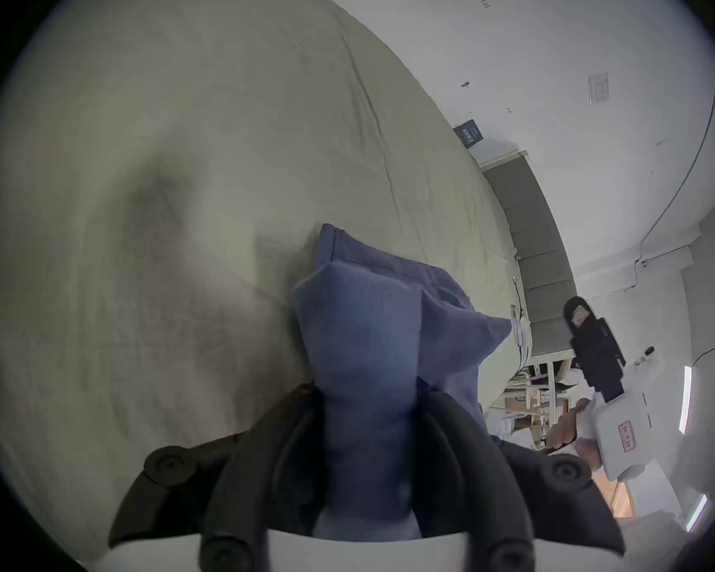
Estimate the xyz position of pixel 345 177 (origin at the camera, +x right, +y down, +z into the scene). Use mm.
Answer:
(-9, -81, 164)

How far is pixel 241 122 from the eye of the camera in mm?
103

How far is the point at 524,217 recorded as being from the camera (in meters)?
0.992

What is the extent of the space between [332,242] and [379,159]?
130 millimetres

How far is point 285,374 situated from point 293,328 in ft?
0.073

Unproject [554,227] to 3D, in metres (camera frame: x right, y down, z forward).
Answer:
(0.991, -0.293, 0.883)

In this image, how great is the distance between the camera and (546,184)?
130.7cm

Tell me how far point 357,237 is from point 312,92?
14.0cm

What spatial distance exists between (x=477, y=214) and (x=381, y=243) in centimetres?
50.1

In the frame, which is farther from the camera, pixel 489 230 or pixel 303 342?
pixel 489 230

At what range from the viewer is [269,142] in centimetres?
11.6

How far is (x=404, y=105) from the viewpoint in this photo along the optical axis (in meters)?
0.344

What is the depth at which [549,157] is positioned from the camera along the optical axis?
1055mm

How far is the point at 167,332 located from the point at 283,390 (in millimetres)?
56

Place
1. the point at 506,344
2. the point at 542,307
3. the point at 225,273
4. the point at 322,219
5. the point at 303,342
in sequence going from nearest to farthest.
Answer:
the point at 225,273
the point at 303,342
the point at 322,219
the point at 506,344
the point at 542,307

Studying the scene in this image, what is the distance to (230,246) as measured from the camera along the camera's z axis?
3.67 inches

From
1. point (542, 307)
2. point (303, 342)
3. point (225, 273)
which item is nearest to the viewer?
point (225, 273)

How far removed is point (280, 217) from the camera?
116mm

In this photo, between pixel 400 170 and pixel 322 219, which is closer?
pixel 322 219

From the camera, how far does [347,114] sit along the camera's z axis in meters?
0.188

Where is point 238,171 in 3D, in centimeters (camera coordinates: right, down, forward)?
(-6.1, -5.7, 10.0)

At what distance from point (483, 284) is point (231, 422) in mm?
465

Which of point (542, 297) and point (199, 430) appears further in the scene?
point (542, 297)
